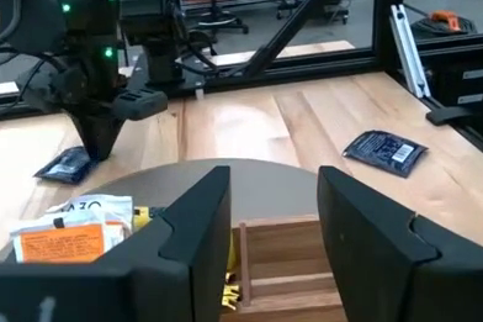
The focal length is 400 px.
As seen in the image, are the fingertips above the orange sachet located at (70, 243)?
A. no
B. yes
B. yes

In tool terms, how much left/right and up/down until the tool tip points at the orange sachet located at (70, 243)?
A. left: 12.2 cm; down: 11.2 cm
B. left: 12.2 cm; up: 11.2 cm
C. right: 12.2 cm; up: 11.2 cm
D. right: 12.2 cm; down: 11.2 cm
A. left: 12.2 cm; down: 11.2 cm

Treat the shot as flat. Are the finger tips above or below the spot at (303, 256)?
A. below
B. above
B. above

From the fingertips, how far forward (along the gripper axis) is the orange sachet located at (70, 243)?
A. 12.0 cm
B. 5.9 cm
A. 12.0 cm

